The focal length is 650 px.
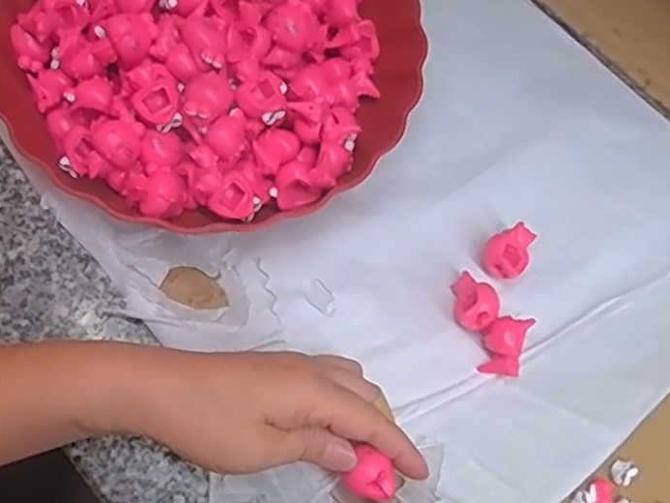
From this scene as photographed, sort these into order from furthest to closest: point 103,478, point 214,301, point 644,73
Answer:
point 644,73, point 214,301, point 103,478

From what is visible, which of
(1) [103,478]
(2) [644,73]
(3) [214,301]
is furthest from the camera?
(2) [644,73]

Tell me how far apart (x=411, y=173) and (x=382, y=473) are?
17.8 centimetres

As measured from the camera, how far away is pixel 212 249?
0.365 meters

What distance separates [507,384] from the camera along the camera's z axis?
1.216ft

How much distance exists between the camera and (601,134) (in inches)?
17.27

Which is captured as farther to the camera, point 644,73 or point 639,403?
point 644,73

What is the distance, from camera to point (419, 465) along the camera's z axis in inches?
12.36

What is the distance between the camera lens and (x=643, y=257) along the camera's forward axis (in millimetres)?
413

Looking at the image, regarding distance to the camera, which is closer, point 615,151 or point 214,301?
point 214,301

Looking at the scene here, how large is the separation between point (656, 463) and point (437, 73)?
256 mm

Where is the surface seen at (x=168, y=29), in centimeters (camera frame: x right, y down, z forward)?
(-9.1, -12.1, 34.9)

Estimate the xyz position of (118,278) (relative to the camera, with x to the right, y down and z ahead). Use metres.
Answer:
(-0.121, 0.015, 0.350)

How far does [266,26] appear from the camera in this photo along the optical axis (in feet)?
1.180

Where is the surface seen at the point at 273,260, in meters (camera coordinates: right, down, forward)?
(-0.036, 0.005, 0.365)

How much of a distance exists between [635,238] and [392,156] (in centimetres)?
15.1

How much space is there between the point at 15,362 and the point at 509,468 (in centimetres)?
25.1

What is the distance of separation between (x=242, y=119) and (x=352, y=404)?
160 mm

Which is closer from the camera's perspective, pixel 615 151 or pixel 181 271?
pixel 181 271

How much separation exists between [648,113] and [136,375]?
1.192ft

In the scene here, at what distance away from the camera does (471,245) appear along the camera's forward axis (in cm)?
39.5

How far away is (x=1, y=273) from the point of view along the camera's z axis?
34.4 cm

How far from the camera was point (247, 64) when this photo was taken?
0.343 metres
